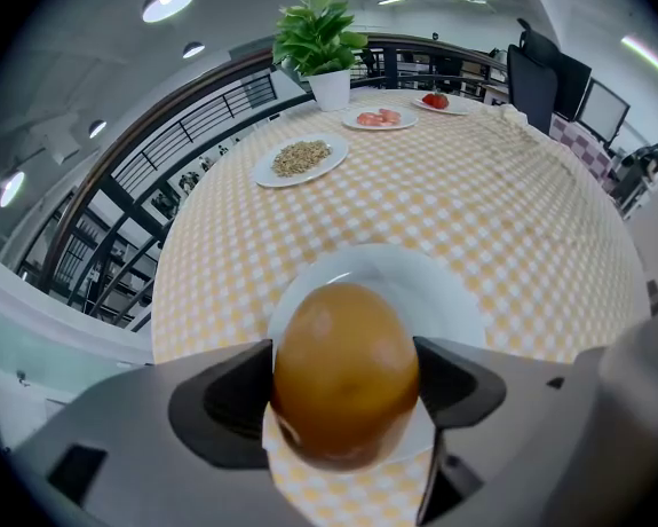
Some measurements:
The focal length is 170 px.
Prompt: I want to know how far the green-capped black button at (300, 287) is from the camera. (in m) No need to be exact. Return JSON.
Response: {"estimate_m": null}

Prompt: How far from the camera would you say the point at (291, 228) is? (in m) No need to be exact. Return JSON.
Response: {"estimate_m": 0.18}

